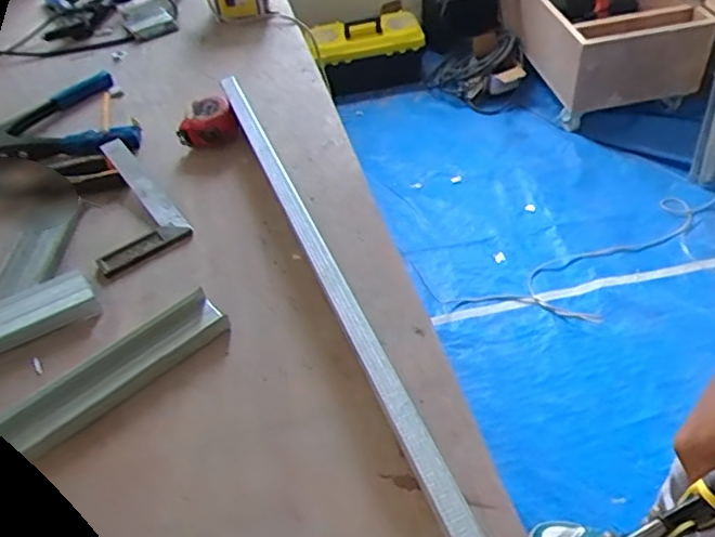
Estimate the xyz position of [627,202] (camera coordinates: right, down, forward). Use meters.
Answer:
(0.762, -0.185, 1.756)

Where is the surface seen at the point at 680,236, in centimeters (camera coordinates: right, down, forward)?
(85.4, -8.4, 164.4)

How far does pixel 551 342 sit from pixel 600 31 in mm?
990

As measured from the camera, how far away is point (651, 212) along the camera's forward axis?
1.710 m

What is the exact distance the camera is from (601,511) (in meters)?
1.142

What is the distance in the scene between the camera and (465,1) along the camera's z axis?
2.306 metres

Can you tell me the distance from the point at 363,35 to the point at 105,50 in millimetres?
1377

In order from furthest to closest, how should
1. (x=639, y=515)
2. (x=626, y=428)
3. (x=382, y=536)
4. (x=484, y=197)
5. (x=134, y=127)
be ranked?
1. (x=484, y=197)
2. (x=626, y=428)
3. (x=639, y=515)
4. (x=134, y=127)
5. (x=382, y=536)

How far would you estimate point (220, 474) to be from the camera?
47.9cm

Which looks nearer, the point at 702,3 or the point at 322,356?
the point at 322,356

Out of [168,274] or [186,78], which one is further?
[186,78]

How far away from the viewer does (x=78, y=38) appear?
3.856ft

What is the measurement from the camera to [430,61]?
2357 millimetres

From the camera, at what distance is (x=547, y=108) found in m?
2.166

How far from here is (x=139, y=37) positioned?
43.90 inches

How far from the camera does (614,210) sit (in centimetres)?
172.9

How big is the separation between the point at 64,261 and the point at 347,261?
0.312m

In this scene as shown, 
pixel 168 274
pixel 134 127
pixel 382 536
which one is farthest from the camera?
pixel 134 127

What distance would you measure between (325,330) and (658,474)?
0.908m

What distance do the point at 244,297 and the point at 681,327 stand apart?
3.848 feet

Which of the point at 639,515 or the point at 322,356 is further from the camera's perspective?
the point at 639,515

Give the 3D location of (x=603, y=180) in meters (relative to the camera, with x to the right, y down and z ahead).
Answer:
(0.728, -0.261, 1.839)

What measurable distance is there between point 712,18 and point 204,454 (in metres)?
2.064
